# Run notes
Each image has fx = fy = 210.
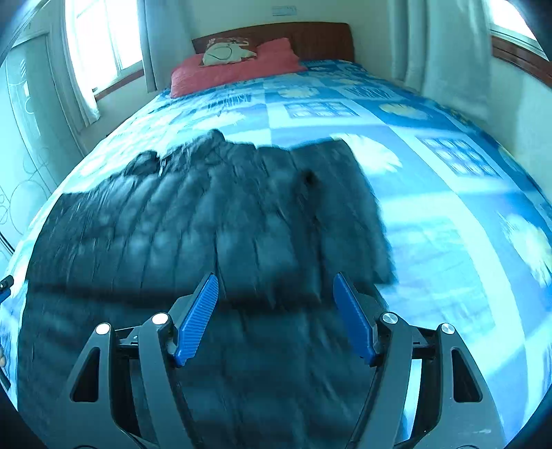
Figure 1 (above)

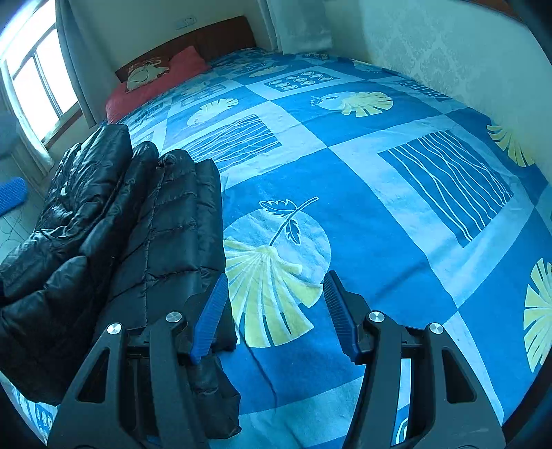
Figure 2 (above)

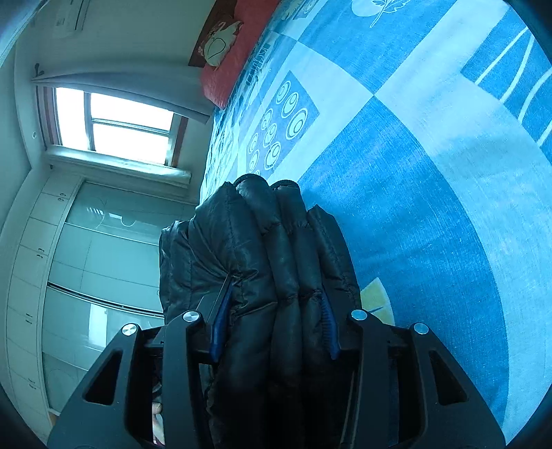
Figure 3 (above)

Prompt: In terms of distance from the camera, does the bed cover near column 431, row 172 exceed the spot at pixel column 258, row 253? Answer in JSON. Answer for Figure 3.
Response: {"answer": false}

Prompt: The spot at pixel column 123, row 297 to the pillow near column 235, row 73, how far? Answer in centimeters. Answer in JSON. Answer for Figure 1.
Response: {"answer_cm": 118.6}

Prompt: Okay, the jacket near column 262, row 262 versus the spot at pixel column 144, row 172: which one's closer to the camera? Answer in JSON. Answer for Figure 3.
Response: {"answer": "jacket near column 262, row 262"}

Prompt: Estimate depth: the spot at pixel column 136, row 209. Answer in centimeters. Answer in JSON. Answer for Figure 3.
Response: {"answer_cm": 205.4}

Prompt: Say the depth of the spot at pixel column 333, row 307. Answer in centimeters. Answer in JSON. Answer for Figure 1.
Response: {"answer_cm": 14.0}

